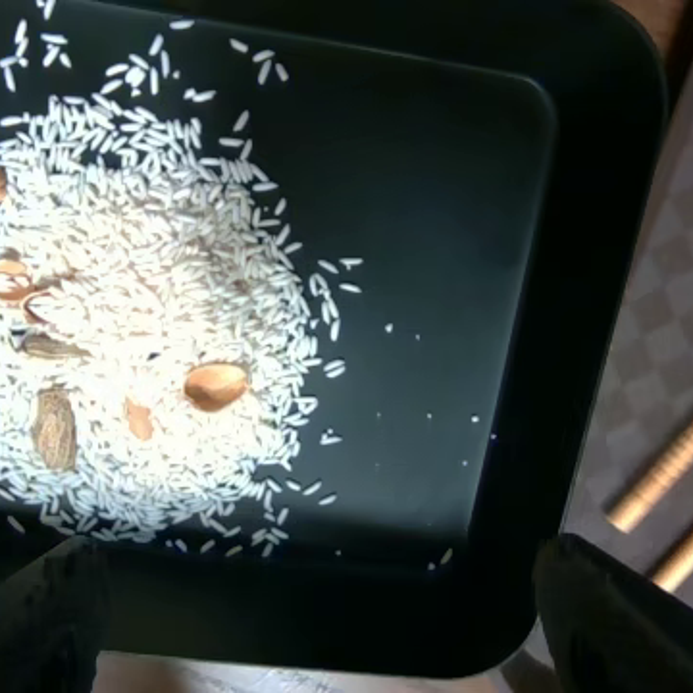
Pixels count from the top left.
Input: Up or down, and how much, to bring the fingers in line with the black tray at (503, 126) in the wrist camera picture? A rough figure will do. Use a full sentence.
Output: To bring the jaws onto the black tray vertically in the wrist view, the gripper should travel 0.05 meters up.
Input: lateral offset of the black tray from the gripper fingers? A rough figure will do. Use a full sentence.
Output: The TCP must translate sideways to align with the black tray, by 0.06 meters right.
